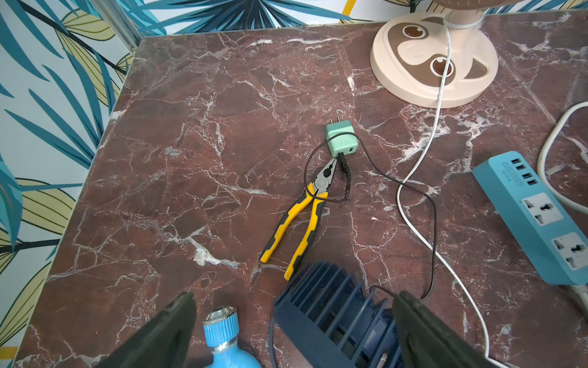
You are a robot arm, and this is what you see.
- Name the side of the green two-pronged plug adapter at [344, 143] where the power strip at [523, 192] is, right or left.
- right
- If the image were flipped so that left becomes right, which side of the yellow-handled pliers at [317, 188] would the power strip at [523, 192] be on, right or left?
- left
